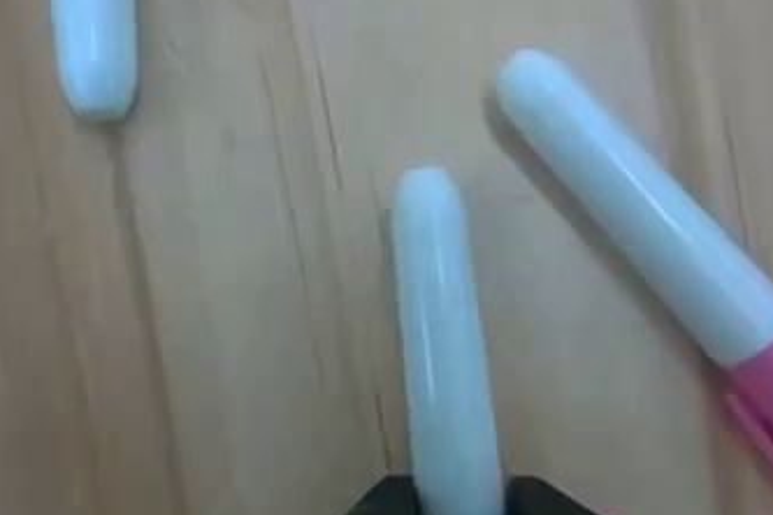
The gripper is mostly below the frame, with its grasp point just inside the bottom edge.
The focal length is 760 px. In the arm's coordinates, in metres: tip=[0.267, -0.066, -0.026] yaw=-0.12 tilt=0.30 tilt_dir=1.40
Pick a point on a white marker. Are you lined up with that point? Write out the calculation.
White marker: at (432, 349)
Spot straight below the gripper: (460, 498)
Gap right in the image ≈ -0.006 m
Gap up in the image ≈ 0.021 m
Image right, in the arm's axes = (cos(yaw), sin(yaw)) = (cos(-0.12), sin(-0.12)) = (0.993, -0.120)
Image up, in the arm's axes = (-sin(yaw), cos(yaw)) = (0.120, 0.993)
Move = gap right × image right + gap up × image up = -0.006 × (0.993, -0.120) + 0.021 × (0.120, 0.993) = (-0.003, 0.022) m
New position = tip + move = (0.267, -0.066) + (-0.003, 0.022) = (0.264, -0.044) m
Length of the move = √((-0.003)² + 0.022²) = 0.022 m
Lined up (within 0.02 m)? 0.022 ≥ 0.02, so no
